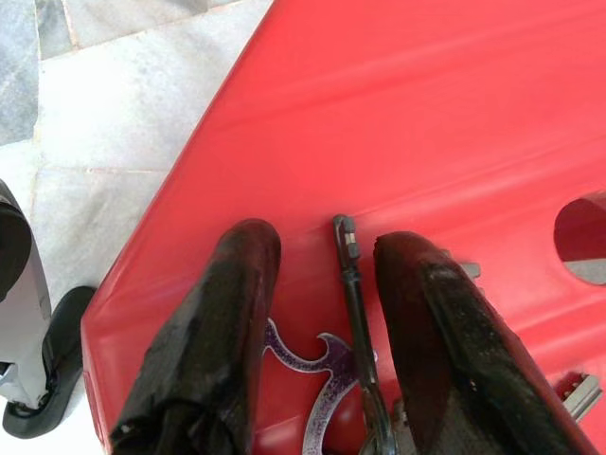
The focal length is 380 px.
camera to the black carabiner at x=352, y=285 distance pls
10.9 centimeters.
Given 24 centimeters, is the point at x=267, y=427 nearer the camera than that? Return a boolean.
True
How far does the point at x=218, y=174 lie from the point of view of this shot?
11.5 centimeters.
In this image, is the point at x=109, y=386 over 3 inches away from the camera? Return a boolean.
True
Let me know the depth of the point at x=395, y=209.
11.5 centimeters.
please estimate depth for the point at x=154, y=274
10.8 centimeters.
